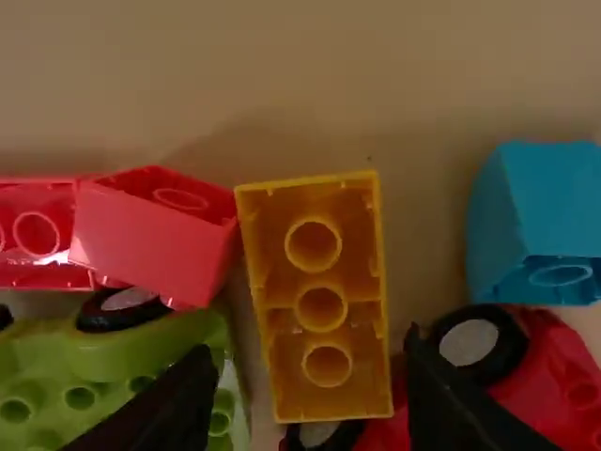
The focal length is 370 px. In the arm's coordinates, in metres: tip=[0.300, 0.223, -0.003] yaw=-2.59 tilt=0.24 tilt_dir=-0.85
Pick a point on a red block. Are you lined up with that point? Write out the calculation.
Red block: at (156, 235)
Going straight down, the gripper lands at: (310, 362)
Offset right in the image ≈ -0.031 m
Offset up in the image ≈ 0.037 m
Image right, in the arm's axes = (cos(yaw), sin(yaw)) = (cos(-2.59), sin(-2.59)) = (-0.852, -0.524)
Image up, in the arm's axes = (-sin(yaw), cos(yaw)) = (0.524, -0.852)
Move = offset right * image right + offset up * image up = -0.031 * (-0.852, -0.524) + 0.037 * (0.524, -0.852) = (0.046, -0.015) m
Target = tip + move = (0.300, 0.223) + (0.046, -0.015) = (0.346, 0.208) m
Length of the move = sqrt(0.046^2 + (-0.015)^2) = 0.048 m
Lined up (within 0.02 m)? 0.048 >= 0.02, so no
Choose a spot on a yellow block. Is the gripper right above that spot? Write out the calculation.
Yellow block: at (324, 300)
Going straight down, the gripper lands at: (310, 362)
Offset right in the image ≈ 0.004 m
Offset up in the image ≈ 0.016 m
Image right, in the arm's axes = (cos(yaw), sin(yaw)) = (cos(-2.59), sin(-2.59)) = (-0.852, -0.524)
Image up, in the arm's axes = (-sin(yaw), cos(yaw)) = (0.524, -0.852)
Move = offset right * image right + offset up * image up = 0.004 * (-0.852, -0.524) + 0.016 * (0.524, -0.852) = (0.005, -0.016) m
Target = tip + move = (0.300, 0.223) + (0.005, -0.016) = (0.305, 0.207) m
Length of the move = sqrt(0.005^2 + (-0.016)^2) = 0.017 m
Lined up (within 0.02 m)? 0.017 < 0.02, so yes
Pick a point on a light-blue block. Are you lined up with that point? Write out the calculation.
Light-blue block: at (549, 222)
Going straight down, the gripper lands at: (310, 362)
Offset right in the image ≈ 0.052 m
Offset up in the image ≈ 0.039 m
Image right, in the arm's axes = (cos(yaw), sin(yaw)) = (cos(-2.59), sin(-2.59)) = (-0.852, -0.524)
Image up, in the arm's axes = (-sin(yaw), cos(yaw)) = (0.524, -0.852)
Move = offset right * image right + offset up * image up = 0.052 * (-0.852, -0.524) + 0.039 * (0.524, -0.852) = (-0.024, -0.060) m
Target = tip + move = (0.300, 0.223) + (-0.024, -0.060) = (0.276, 0.163) m
Length of the move = sqrt((-0.024)^2 + (-0.060)^2) = 0.065 m
Lined up (within 0.02 m)? 0.065 >= 0.02, so no
